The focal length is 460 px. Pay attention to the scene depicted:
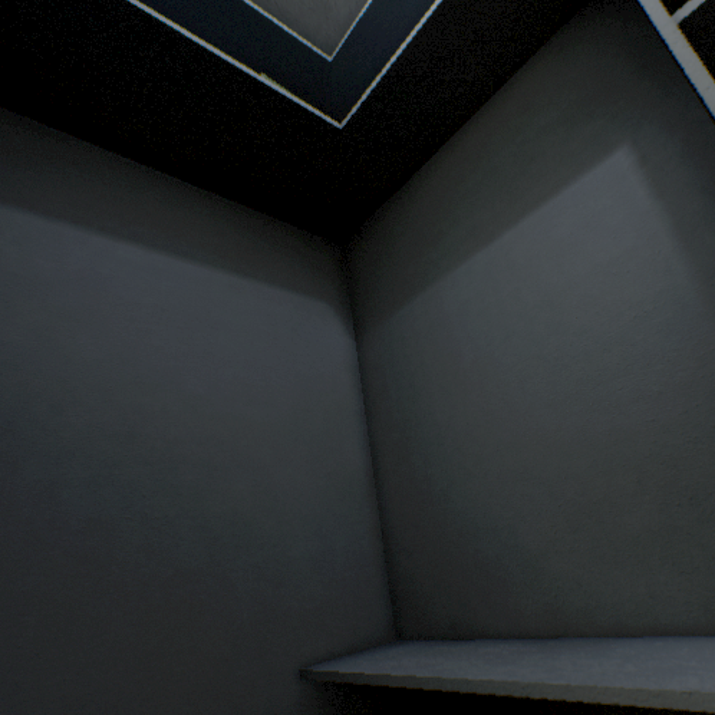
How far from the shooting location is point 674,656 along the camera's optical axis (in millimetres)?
681

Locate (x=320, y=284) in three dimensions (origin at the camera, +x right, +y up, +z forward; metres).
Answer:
(-0.14, 0.28, 1.81)

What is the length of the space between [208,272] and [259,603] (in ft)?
3.24

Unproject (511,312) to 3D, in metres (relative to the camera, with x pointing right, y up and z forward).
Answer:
(0.42, 0.12, 1.23)

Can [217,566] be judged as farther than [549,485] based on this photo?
Yes

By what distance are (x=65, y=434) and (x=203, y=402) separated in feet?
1.08

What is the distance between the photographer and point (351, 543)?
1.40m

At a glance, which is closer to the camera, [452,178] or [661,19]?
[661,19]

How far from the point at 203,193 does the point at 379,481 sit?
1168 millimetres

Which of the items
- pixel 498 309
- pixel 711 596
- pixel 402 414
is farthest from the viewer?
pixel 402 414

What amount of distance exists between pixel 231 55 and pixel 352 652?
191cm

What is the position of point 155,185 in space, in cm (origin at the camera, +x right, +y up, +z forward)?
(-65, 55, 154)

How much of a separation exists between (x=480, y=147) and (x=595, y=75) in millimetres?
366

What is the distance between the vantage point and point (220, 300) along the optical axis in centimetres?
150

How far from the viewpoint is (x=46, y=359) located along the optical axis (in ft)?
3.71

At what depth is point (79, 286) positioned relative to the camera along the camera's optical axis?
1.25 meters

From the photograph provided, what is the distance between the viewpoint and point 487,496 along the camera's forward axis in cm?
119

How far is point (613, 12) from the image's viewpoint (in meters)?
1.15

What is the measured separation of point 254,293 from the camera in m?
1.59

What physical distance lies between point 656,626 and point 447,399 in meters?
0.72

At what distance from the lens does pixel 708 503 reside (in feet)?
2.64

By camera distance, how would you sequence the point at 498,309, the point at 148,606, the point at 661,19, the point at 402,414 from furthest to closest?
the point at 402,414
the point at 498,309
the point at 148,606
the point at 661,19

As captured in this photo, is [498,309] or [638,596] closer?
[638,596]
